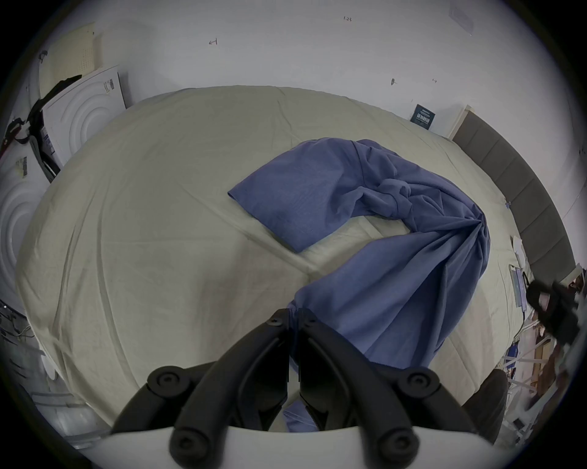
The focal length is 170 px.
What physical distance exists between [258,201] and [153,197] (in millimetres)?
155

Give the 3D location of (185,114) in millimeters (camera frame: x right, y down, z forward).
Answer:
(-302, -338, 343)

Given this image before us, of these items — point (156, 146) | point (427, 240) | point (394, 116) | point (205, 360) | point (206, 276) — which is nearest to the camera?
point (205, 360)

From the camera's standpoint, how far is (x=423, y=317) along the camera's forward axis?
0.457ft

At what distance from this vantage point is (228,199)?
19.8 centimetres

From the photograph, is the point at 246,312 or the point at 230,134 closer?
the point at 246,312

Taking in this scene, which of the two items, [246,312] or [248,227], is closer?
[246,312]

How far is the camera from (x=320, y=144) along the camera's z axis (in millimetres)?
232

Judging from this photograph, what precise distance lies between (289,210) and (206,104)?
0.50m

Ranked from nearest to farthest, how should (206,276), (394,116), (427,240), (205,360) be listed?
(205,360), (206,276), (427,240), (394,116)

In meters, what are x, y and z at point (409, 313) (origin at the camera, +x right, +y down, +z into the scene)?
(0.120, 0.081, 0.143)

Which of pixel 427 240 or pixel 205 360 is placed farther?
pixel 427 240

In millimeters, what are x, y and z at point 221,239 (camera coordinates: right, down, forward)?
(-74, 5, 170)

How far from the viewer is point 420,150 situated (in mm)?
419

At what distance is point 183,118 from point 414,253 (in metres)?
0.56

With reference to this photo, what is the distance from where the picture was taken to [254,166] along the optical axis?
235 millimetres

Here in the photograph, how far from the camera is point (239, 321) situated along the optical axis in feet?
0.44

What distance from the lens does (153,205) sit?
7.05 inches

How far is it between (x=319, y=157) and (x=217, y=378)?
250 mm

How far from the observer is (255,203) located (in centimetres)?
19.3

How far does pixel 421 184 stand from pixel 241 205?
28.2 cm

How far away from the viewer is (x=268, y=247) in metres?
0.17

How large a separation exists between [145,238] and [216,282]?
0.355 feet
